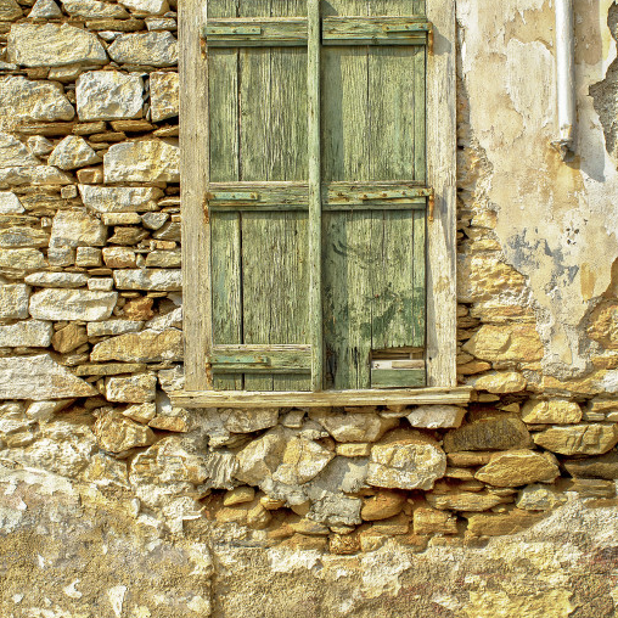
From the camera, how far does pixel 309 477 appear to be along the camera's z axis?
2.78 metres

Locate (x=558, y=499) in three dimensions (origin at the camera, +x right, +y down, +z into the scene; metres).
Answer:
(1.07, 0.82, 2.84)

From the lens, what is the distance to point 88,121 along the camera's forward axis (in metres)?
2.76

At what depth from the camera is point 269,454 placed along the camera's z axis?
2776 millimetres

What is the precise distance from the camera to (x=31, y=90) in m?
2.75

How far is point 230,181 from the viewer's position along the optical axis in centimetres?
278

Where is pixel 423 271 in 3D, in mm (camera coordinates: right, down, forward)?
(483, -156, 2800)

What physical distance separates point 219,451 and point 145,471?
33 centimetres

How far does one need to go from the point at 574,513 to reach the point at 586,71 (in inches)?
73.4

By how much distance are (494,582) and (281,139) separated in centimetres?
209

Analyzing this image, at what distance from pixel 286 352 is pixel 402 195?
0.81 metres

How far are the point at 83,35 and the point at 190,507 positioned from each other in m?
2.04

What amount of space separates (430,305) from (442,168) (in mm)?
577

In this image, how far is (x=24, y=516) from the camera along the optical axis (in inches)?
109

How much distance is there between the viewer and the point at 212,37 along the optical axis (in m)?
2.74

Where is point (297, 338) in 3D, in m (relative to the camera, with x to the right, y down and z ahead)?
(-0.05, 0.13, 2.80)

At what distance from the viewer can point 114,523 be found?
2781 millimetres

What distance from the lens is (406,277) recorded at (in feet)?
9.19
